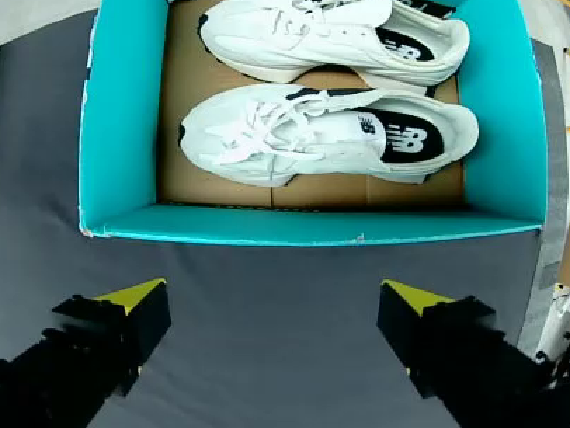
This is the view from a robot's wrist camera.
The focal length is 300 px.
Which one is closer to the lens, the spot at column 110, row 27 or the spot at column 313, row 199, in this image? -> spot at column 110, row 27
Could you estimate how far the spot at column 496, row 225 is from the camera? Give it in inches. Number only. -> 8.5
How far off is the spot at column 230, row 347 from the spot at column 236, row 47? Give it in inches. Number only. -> 14.5
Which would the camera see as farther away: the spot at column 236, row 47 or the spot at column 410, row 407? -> spot at column 410, row 407
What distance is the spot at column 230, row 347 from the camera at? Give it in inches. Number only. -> 14.5
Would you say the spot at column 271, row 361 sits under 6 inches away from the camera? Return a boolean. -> false
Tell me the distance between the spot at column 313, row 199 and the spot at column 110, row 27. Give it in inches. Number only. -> 10.9
